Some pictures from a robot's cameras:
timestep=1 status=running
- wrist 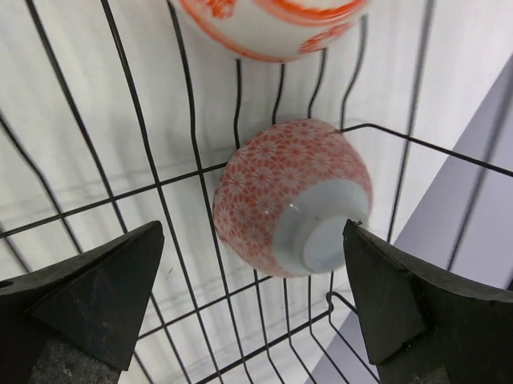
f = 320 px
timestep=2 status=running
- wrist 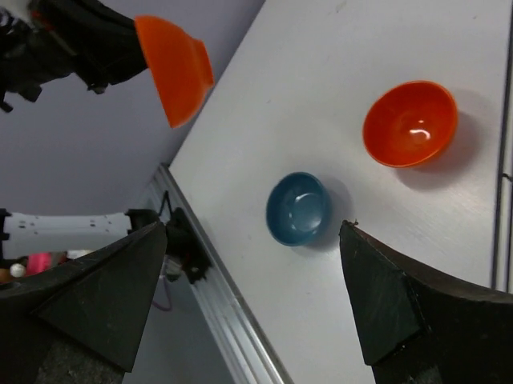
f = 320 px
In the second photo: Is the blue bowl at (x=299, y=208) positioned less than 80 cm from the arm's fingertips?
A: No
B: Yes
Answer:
B
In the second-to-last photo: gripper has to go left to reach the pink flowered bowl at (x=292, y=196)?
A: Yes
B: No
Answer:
B
